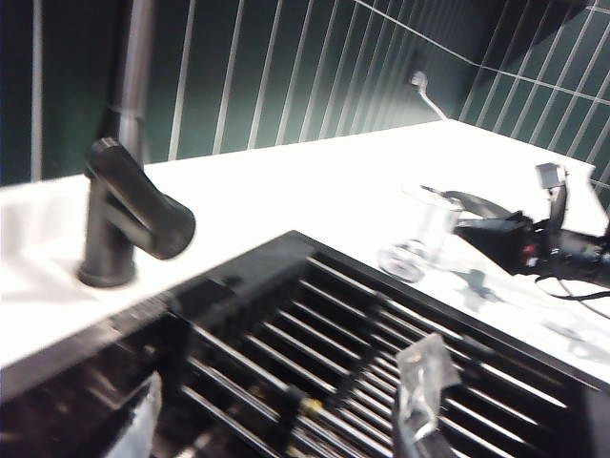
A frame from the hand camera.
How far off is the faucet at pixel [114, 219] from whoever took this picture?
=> 31.6 centimetres.
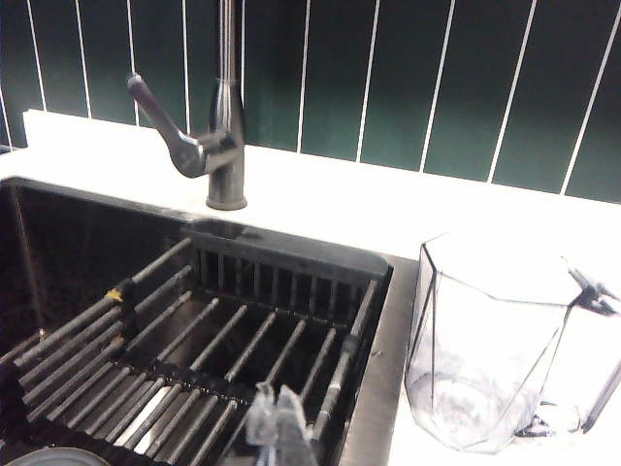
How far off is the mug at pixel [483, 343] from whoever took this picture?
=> 20.6 centimetres.
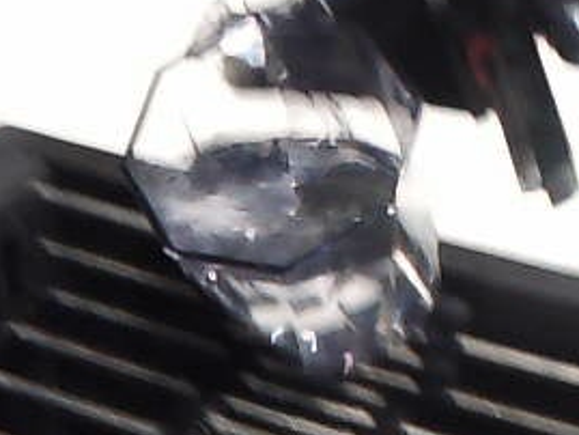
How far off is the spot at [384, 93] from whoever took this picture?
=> 27.2 centimetres.
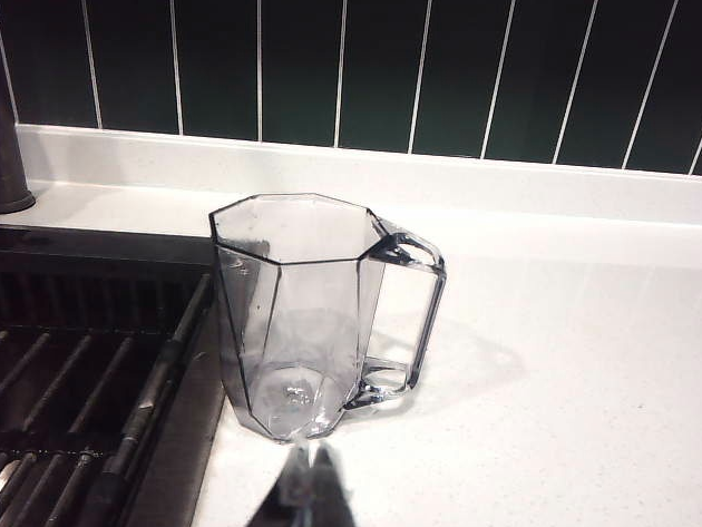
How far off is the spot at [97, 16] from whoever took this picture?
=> 46.0 centimetres.
